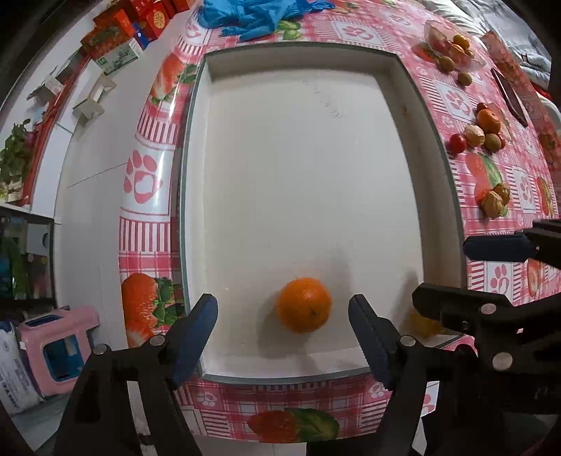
Determine whether the orange at column 304, row 301 is narrower than 8 cm. Answer: yes
What distance separates the white tray from the camera? Tell me briefly. Answer: From where the picture was taken, the white tray is about 16.9 cm away.
